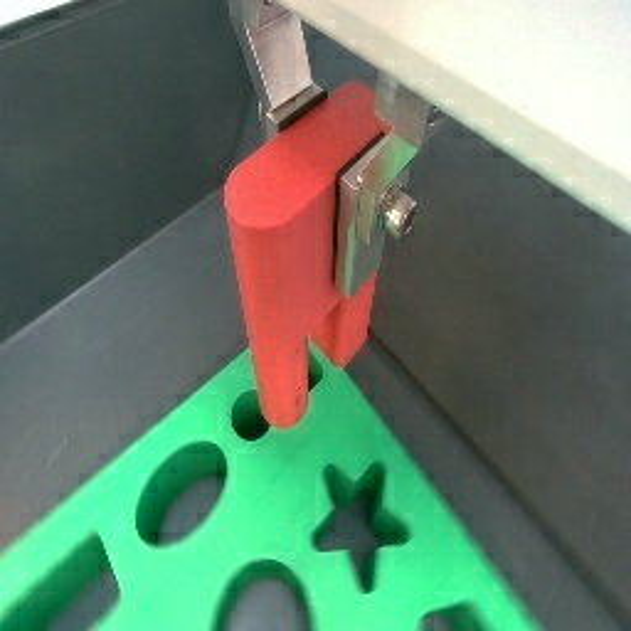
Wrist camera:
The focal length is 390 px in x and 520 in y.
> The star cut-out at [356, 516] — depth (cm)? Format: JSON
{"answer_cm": 27.0}
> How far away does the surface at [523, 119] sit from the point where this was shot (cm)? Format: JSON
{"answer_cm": 6.4}
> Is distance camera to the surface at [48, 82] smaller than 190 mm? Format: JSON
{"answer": false}
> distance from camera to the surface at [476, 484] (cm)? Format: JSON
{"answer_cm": 28.6}
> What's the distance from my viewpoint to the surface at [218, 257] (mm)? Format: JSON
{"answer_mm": 370}
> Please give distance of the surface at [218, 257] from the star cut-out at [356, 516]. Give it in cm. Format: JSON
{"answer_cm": 21.5}
